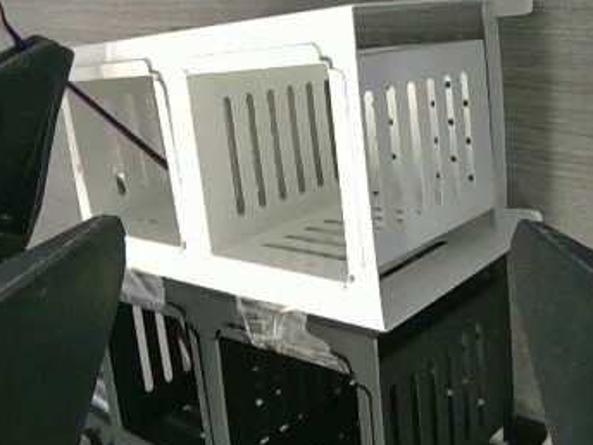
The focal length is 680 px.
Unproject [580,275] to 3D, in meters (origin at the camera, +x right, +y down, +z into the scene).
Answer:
(0.046, 0.009, 0.110)

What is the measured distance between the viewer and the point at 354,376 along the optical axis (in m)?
0.242

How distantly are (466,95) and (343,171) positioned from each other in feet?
0.307

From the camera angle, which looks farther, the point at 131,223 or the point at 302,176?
the point at 131,223

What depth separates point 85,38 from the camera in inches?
21.58

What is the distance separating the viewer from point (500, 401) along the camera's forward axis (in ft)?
1.060

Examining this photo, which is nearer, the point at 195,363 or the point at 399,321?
the point at 399,321

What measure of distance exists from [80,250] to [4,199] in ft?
0.517

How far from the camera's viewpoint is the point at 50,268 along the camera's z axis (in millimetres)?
114

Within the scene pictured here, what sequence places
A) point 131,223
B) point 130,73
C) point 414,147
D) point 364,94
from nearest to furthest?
point 364,94 → point 414,147 → point 130,73 → point 131,223

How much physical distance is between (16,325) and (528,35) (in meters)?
0.260

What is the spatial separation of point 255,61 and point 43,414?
0.155 m

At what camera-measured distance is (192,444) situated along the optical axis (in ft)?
1.144

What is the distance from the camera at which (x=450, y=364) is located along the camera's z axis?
27.7cm

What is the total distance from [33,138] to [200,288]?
0.299ft

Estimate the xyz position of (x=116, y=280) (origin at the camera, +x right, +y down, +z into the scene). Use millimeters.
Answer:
(-38, 12, 148)

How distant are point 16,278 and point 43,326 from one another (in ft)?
0.035

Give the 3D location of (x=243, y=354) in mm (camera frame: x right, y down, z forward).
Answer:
(-22, 56, 299)

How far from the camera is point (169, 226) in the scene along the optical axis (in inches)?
12.15

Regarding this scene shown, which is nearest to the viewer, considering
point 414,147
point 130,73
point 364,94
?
point 364,94

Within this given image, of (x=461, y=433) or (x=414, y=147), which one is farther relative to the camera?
(x=461, y=433)

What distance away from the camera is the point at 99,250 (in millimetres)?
136

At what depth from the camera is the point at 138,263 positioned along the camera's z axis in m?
0.312
